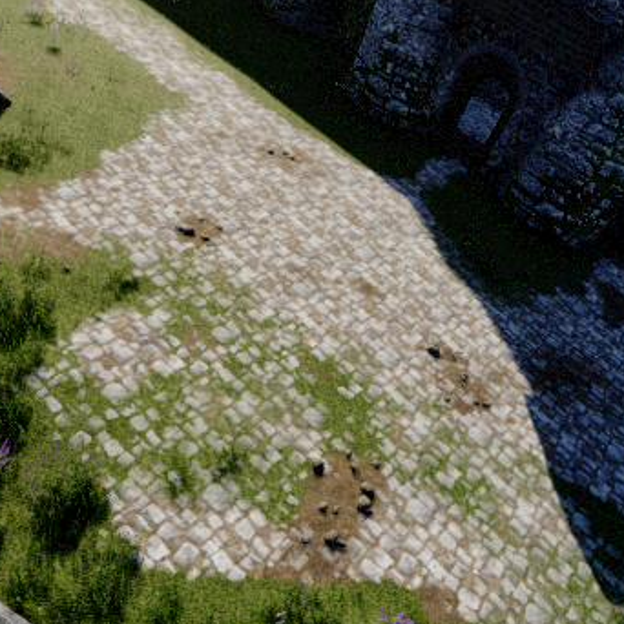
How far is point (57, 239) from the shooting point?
1339cm

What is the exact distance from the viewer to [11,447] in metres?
9.67

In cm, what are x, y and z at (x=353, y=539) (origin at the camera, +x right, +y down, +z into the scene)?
(75, 411, 1027)

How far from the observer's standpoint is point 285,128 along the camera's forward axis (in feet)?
67.9

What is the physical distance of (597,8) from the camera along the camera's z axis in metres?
19.3

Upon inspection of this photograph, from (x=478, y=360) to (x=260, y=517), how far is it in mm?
7561

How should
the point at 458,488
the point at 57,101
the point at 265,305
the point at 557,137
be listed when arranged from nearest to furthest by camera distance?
the point at 458,488
the point at 265,305
the point at 57,101
the point at 557,137

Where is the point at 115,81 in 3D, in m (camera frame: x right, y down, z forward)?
(-6.10, -7.15, 18.83)

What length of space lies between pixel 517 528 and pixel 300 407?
16.6 feet

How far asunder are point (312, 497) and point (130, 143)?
1163cm

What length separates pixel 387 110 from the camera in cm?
2418

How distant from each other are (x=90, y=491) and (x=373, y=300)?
8.50 m

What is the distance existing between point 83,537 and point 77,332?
166 inches

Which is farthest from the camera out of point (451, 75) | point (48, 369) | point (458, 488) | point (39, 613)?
point (451, 75)

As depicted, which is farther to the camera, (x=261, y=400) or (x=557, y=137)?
(x=557, y=137)

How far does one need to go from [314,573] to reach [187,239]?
8.78m

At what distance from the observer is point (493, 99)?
3032 cm

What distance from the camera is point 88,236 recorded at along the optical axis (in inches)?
543

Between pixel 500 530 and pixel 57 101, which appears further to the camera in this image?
pixel 57 101

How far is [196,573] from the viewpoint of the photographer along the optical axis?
29.7ft

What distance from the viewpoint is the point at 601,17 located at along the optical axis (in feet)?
63.4

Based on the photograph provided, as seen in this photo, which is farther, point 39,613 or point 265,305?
point 265,305

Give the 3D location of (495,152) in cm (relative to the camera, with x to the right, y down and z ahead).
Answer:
(713, -612, 2289)
